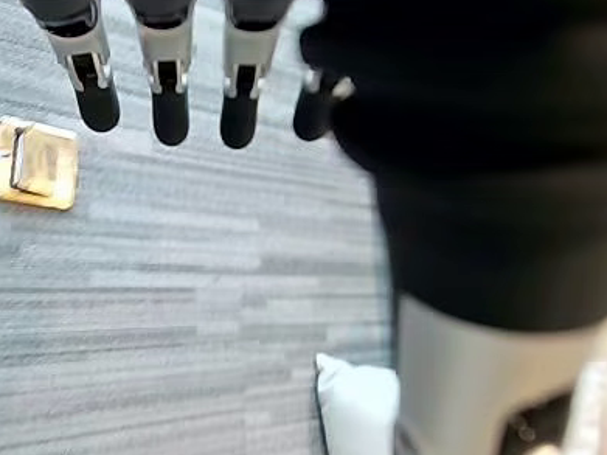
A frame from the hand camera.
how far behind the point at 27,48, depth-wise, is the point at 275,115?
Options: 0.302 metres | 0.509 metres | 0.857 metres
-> 0.302 metres
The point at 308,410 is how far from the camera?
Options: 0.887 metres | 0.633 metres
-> 0.887 metres
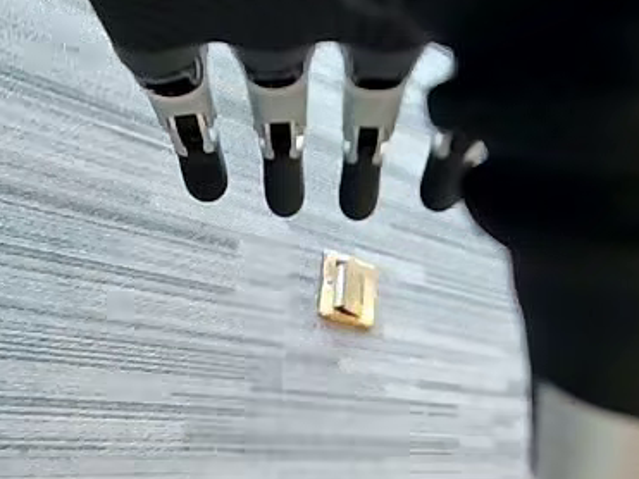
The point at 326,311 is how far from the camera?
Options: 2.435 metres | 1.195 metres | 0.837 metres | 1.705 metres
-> 0.837 metres
